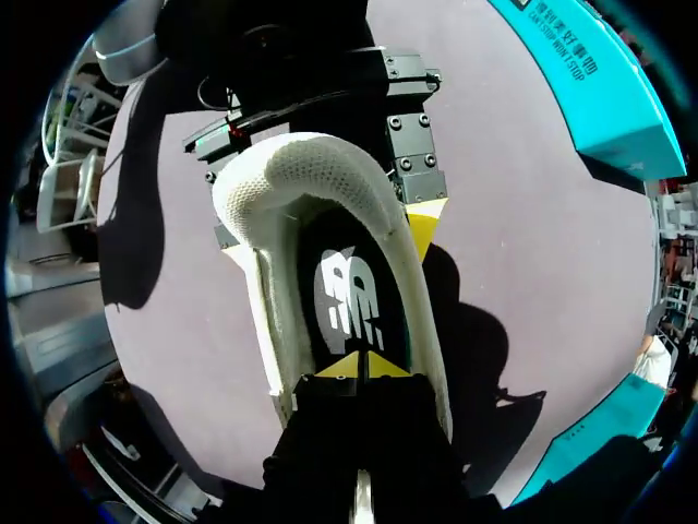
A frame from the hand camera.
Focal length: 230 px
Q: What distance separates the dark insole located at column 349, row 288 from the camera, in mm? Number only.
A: 117
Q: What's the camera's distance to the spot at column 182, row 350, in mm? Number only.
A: 166
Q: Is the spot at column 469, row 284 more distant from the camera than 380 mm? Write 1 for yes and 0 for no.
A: 0
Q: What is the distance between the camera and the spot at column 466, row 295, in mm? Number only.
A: 165
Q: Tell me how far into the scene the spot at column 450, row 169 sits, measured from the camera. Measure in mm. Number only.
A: 156
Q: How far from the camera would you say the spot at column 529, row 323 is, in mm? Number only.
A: 168
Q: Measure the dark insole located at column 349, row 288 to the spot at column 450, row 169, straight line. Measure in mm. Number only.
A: 120
